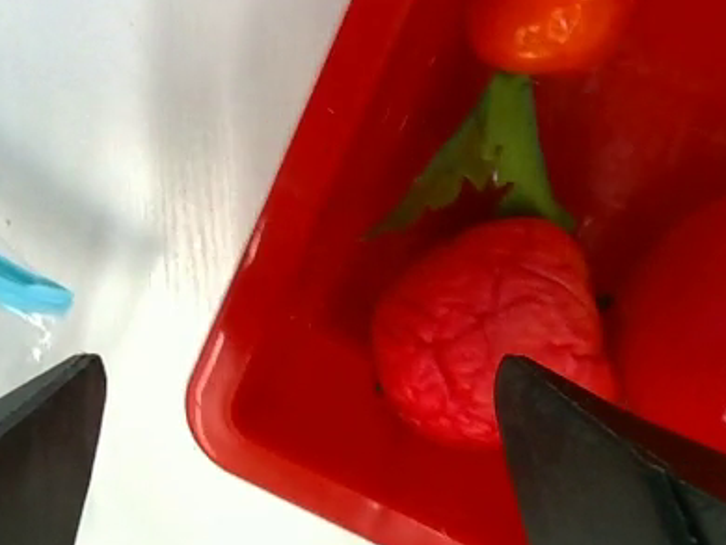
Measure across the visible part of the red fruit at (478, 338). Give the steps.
Actual size ≈ 6.0 cm
Edge pixels: (380, 379), (590, 292)
Size in pixels = sqrt((590 - 380)^2 + (379 - 292)^2) = 227 px
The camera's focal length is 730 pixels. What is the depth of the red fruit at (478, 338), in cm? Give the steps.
Depth = focal length * actual size / size in pixels = 730 * 6.0 / 227 = 19.3 cm
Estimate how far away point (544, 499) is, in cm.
12.1
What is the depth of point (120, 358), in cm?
27.6
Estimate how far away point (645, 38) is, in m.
0.216
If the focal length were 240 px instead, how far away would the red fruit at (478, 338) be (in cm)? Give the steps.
Depth = focal length * actual size / size in pixels = 240 * 6.0 / 227 = 6.3 cm
